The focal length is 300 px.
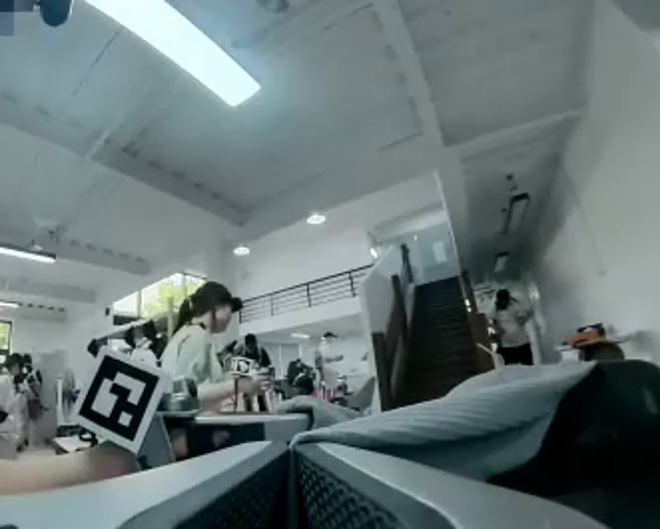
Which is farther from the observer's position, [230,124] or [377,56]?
[230,124]

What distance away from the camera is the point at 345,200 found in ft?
9.131

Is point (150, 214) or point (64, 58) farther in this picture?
point (150, 214)

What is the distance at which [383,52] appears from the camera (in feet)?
5.554

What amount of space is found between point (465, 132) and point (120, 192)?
3.069 m

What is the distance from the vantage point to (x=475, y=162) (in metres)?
2.914

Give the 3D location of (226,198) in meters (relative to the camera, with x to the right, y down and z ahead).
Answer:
(-1.031, -0.679, 2.902)

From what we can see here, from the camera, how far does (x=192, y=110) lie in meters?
1.831

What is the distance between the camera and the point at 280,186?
2.893 metres

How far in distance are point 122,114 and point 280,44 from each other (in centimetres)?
112.9

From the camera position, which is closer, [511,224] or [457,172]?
[457,172]

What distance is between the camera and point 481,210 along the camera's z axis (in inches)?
155.16

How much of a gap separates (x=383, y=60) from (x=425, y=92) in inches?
13.02

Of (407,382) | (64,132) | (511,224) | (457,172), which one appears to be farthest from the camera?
(407,382)

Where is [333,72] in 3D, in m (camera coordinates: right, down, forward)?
(0.049, -1.227, 1.791)

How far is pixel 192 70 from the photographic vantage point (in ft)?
3.874

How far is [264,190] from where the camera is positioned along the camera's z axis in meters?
2.902

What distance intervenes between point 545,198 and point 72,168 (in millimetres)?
5327

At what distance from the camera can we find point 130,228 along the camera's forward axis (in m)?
3.003

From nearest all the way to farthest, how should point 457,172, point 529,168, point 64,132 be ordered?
point 64,132 → point 457,172 → point 529,168

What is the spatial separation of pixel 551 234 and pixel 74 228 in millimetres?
6000

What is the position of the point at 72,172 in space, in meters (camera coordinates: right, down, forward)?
(-2.131, -0.839, 1.979)

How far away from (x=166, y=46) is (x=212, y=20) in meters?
0.444
